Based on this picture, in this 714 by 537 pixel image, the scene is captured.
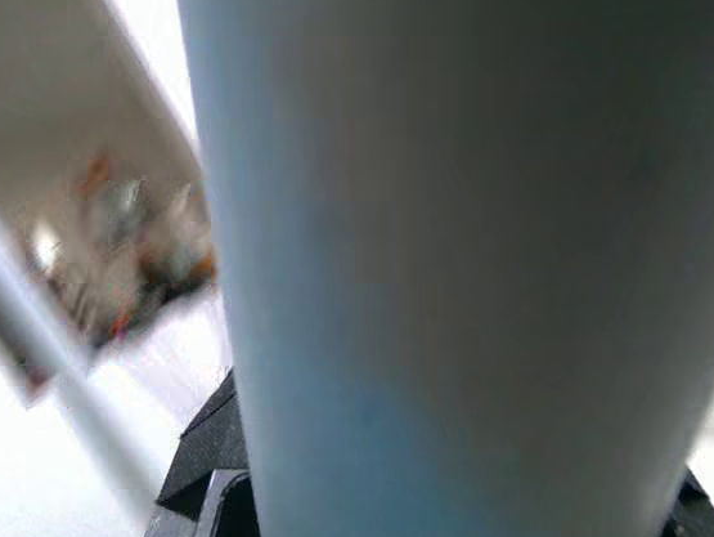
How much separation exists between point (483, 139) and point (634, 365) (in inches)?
0.99

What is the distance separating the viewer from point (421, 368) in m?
0.046

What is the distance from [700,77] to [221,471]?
0.211 ft

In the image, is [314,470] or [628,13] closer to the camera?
[628,13]

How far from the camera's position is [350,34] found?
0.118 ft

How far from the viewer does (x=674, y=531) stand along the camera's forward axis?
61mm

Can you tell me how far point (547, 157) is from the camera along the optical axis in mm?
37

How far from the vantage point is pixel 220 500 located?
0.063 metres

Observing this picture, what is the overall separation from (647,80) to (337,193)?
0.024 meters

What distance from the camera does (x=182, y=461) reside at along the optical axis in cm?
6.9

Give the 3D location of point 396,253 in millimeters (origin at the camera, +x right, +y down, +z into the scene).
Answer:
(3, -1, 42)

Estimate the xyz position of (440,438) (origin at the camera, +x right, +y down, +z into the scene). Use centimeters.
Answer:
(0.8, 1.6, 4.9)

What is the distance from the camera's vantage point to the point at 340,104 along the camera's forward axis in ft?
0.126

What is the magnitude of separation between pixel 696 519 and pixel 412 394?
0.139 ft

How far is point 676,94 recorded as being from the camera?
3.6 cm

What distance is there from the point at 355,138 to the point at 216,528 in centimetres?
4.9

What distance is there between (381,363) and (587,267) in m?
0.019

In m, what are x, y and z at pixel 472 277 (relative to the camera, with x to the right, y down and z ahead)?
(0.009, 0.001, 0.041)

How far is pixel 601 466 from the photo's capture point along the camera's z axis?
5.1 cm
